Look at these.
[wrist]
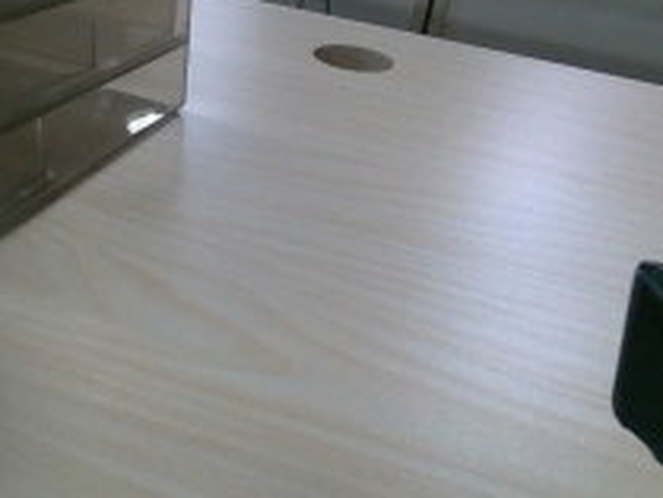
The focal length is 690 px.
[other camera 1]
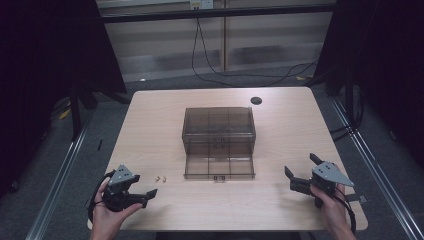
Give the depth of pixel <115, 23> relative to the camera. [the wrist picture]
25.4 centimeters

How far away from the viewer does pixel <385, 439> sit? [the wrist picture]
18.4 centimeters

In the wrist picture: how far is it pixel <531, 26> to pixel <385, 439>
146.7 centimeters

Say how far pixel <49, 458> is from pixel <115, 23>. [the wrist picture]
16.8 centimeters

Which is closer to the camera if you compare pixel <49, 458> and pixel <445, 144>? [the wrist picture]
pixel <49, 458>

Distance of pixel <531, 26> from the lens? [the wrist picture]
149.9 centimeters

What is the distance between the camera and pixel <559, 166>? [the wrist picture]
34.9 centimeters

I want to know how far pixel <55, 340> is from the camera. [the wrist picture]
19.1 centimeters

